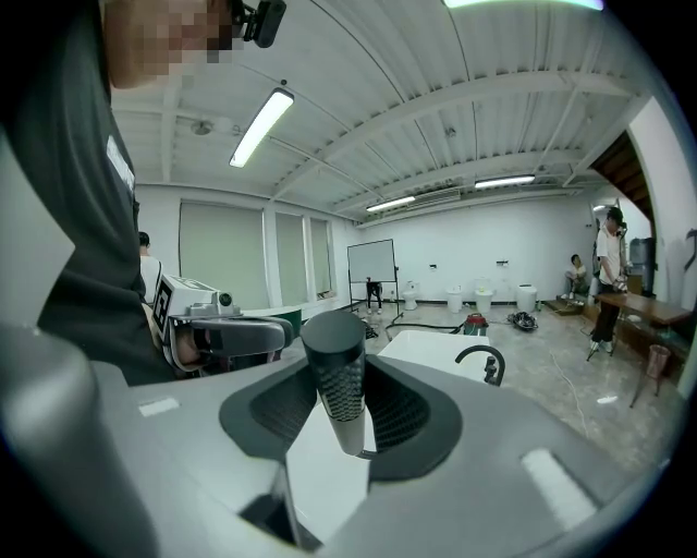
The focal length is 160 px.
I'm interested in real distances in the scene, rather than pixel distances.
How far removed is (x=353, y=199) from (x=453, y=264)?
3236 millimetres

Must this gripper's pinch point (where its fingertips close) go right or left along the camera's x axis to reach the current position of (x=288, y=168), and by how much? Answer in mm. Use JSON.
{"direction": "left", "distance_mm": 992}

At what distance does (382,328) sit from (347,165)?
3182 millimetres

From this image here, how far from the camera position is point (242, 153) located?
1.468m

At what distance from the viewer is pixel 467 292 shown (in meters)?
3.892

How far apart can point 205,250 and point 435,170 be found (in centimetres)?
466.6

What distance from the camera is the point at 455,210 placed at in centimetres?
388.4

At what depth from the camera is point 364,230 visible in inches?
227.27

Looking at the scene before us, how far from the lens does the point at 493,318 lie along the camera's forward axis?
8.737 ft

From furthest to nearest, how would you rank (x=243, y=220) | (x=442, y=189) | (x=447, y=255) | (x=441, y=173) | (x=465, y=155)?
(x=447, y=255) → (x=442, y=189) → (x=243, y=220) → (x=441, y=173) → (x=465, y=155)

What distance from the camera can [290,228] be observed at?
3.818m

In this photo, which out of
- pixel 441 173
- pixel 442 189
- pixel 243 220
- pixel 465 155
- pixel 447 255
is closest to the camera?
pixel 465 155

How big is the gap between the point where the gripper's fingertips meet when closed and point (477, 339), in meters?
1.564

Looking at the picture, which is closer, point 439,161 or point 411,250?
point 439,161

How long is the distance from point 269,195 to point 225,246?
134.9cm

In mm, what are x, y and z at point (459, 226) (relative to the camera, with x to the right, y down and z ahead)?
(3104, -1366, 3885)

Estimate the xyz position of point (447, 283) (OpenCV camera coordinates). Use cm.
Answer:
(287.9, 22.2, 423.7)

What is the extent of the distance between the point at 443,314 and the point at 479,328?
1908 millimetres

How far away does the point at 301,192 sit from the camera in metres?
3.482

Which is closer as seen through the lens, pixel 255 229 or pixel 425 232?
pixel 255 229

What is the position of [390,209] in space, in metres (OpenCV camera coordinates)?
(1.378, -2.034, 4.758)

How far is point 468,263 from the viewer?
3824mm

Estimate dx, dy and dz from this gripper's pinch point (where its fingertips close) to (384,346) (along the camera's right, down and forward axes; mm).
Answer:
(639, 1067, 2375)

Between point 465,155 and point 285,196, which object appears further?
point 285,196

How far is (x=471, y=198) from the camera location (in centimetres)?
332.6

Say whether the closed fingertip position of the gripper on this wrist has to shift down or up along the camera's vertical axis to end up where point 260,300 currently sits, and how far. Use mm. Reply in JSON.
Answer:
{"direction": "down", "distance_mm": 466}

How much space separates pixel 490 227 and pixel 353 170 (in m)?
3.734
